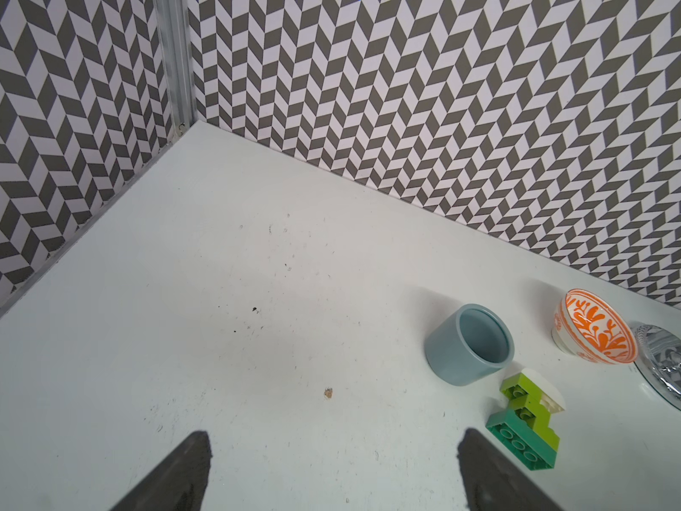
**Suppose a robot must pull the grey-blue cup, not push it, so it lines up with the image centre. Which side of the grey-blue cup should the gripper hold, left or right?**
left

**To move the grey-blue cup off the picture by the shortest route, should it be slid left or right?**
right

